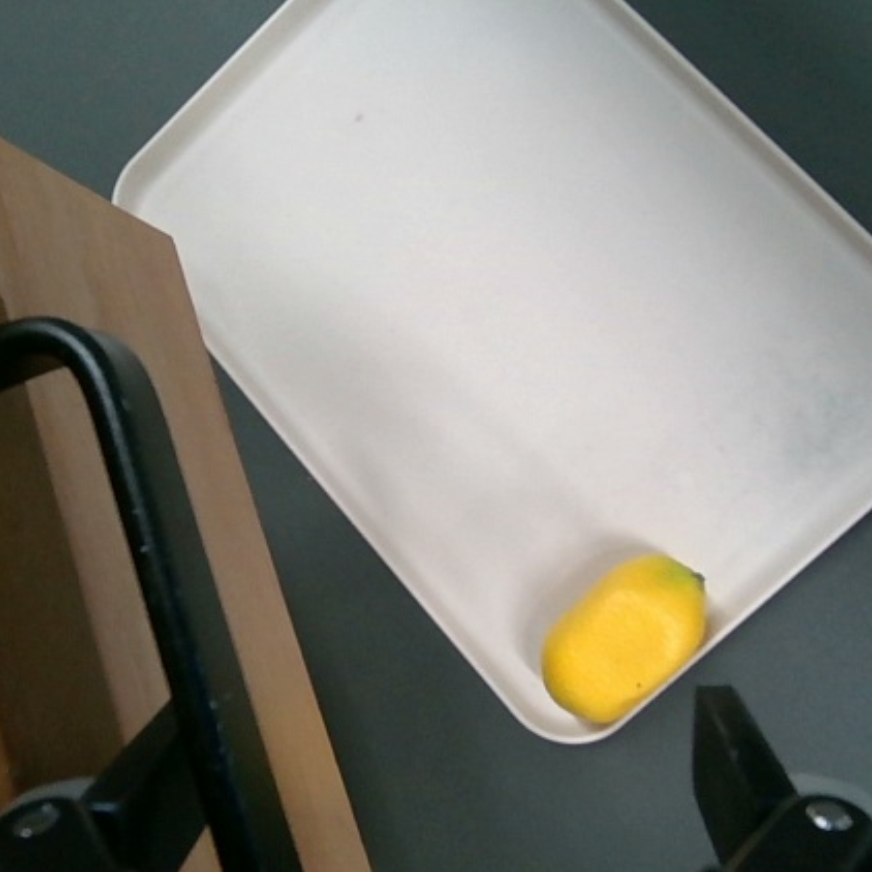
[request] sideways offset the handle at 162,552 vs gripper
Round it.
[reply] 4 cm to the left
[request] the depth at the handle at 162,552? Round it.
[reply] 12 cm
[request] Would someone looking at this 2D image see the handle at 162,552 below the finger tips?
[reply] no
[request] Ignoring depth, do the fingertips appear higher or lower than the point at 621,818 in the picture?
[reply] higher
